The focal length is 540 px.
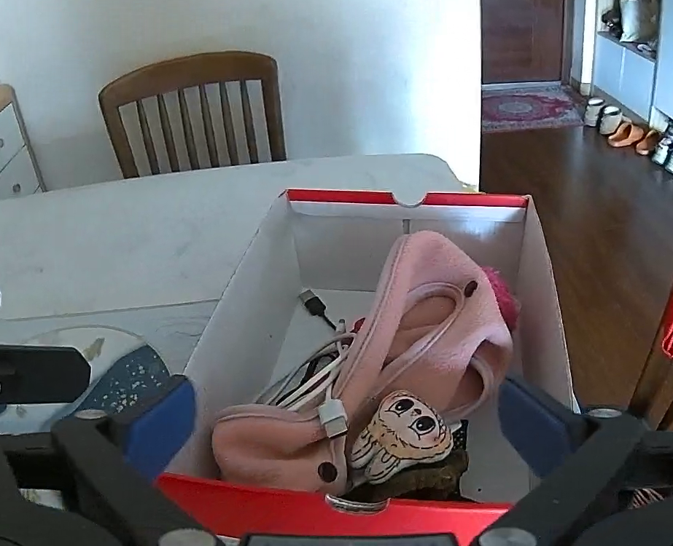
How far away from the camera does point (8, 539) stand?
50 mm

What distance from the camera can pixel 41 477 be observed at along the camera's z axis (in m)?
0.08

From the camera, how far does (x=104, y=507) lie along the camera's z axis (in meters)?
0.07

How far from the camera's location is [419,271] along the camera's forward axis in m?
0.32

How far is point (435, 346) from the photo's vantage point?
0.29 metres
